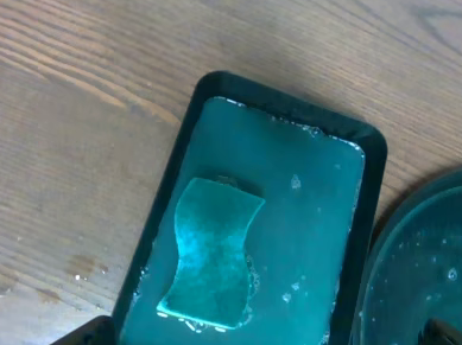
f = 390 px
Q: Is it more than 500mm in a straight line from the gripper's fingertips to the sponge? Yes or no?
A: No
Q: Which side should the black tray seen at column 444, row 299 be moved toward, right or left in this photo, to come in line with the gripper?
A: Left
